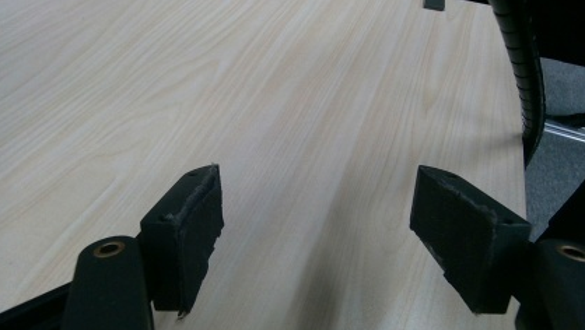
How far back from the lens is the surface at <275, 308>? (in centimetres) about 14.0cm
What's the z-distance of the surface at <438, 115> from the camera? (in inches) about 8.6in
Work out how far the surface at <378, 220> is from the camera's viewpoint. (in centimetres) about 16.8cm
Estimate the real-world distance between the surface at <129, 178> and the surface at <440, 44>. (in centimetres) about 27.5cm
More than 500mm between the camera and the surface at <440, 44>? no
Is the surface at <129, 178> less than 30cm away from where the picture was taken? yes
